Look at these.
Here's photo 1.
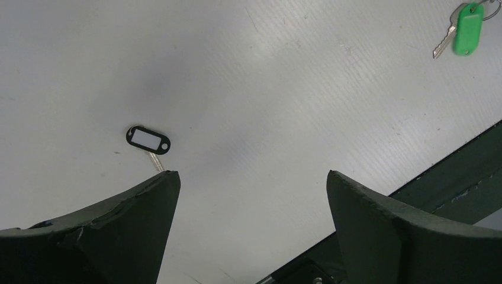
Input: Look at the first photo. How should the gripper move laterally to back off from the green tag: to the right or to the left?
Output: Left
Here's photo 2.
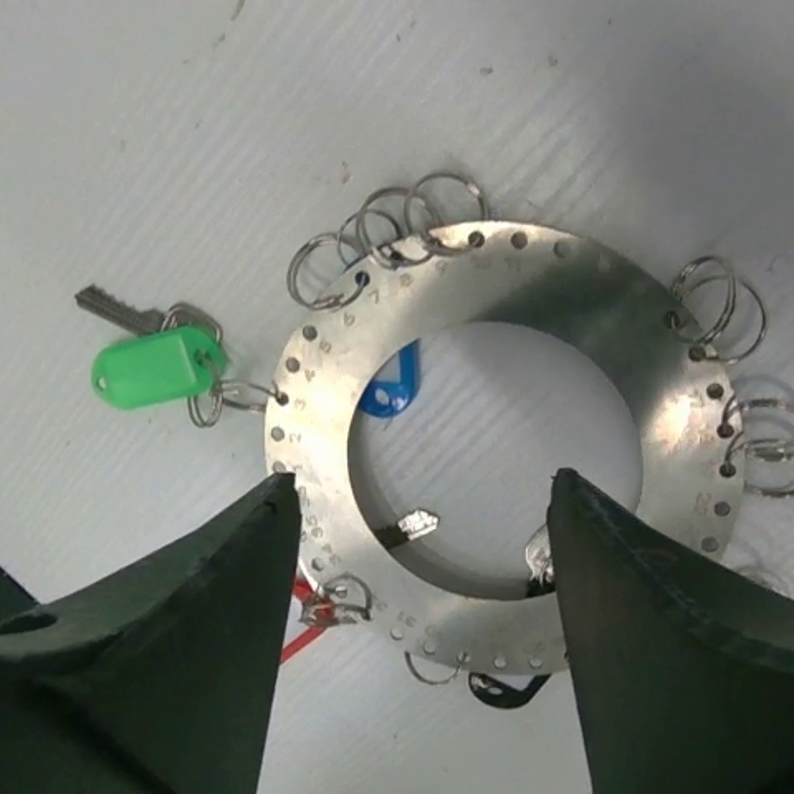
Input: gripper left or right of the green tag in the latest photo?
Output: Right
